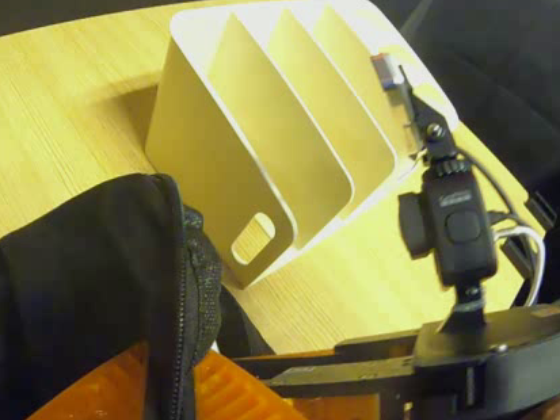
> Can you estimate how far point [2, 351] is from the cream bookshelf at [270, 125]? Answer in cm.
33.5 cm
> Looking at this photo, what's the depth of the cream bookshelf at [270, 125]? Answer in cm.
41.7 cm
> Report the depth value at point [332, 153]. Answer in cm.
38.5 cm
> From the camera, how far is point [162, 106]? Answer in cm.
42.1 cm
> Looking at this photo, what's the depth of point [90, 412]? Answer in cm.
9.0 cm
> What is the depth value of point [2, 351]? Answer in cm.
27.1 cm
